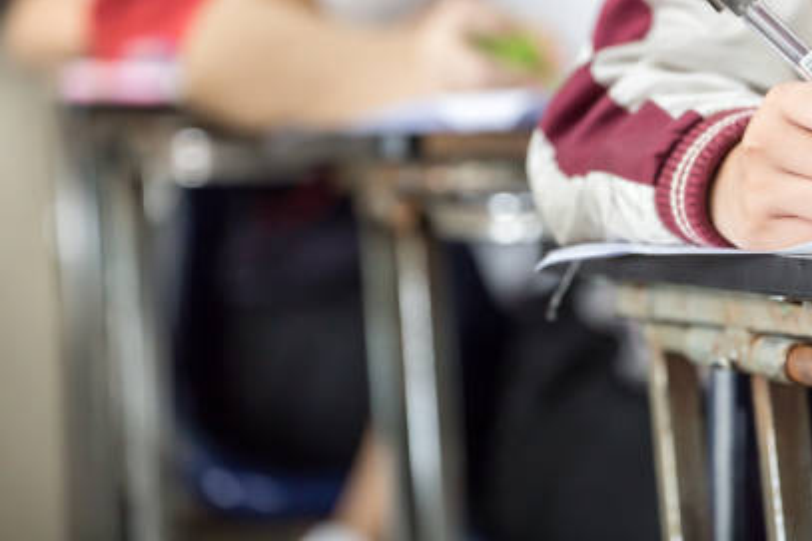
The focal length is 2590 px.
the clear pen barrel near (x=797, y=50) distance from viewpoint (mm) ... 1020
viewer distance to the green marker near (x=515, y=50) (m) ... 1.981
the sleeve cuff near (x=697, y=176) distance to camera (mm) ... 1026
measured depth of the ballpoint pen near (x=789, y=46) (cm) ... 102.0
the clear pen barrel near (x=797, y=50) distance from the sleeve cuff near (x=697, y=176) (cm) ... 6.3
